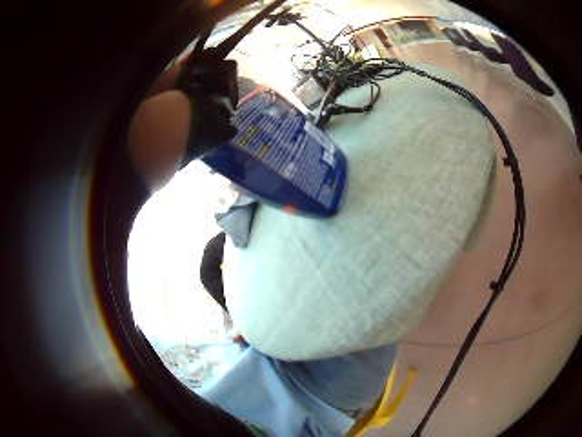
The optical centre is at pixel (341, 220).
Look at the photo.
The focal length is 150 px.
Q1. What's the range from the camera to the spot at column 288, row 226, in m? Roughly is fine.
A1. Approximately 0.19 m

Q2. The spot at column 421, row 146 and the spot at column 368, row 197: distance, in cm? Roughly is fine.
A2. Approximately 6 cm

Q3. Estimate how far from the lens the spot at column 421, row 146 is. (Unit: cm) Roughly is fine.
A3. Approximately 10 cm

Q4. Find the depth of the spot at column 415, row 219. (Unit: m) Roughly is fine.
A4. Approximately 0.09 m

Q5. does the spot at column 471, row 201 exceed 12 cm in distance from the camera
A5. No

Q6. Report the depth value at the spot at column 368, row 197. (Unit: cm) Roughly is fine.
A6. Approximately 12 cm

